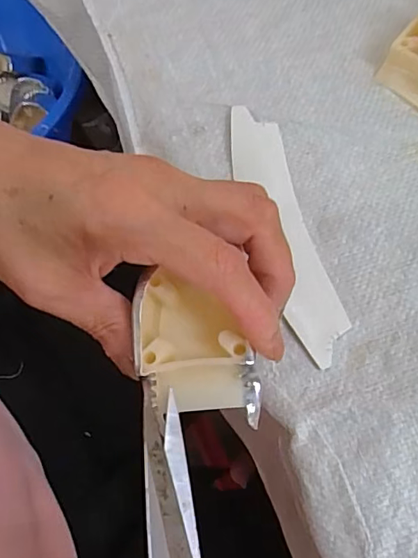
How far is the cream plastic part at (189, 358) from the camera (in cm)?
19.2
